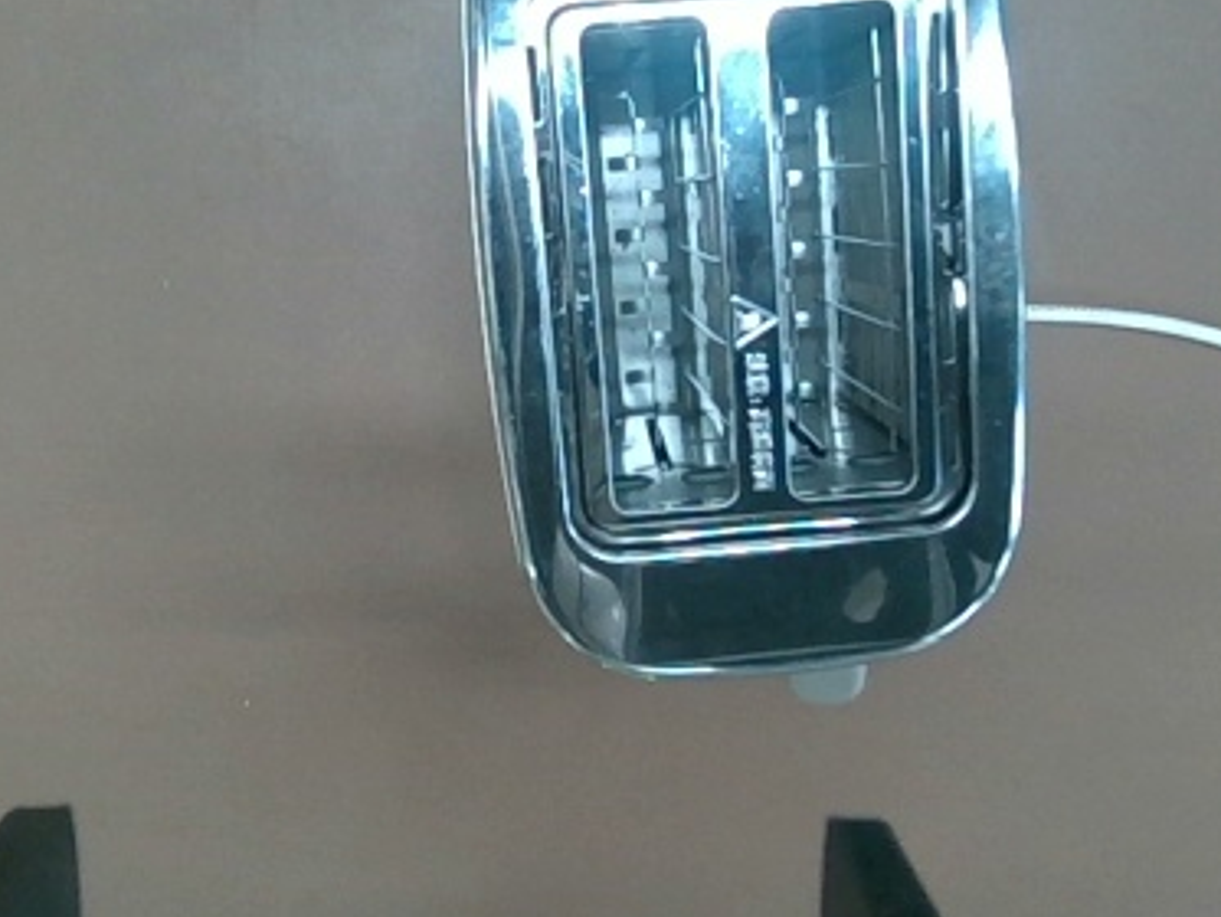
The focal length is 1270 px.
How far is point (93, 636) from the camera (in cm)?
57.0
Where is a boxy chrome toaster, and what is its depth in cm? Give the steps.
Pixel: (744, 135)
Edge pixels: (478, 258), (1017, 219)
Size in pixels = √((1017 - 478)² + (258 - 219)²) = 540 px
Real size ≈ 15.3 cm
Depth = focal length · real size / size in pixels = 1270 · 15.3 / 540 = 36.0 cm
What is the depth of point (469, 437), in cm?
55.4
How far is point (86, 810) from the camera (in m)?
0.583
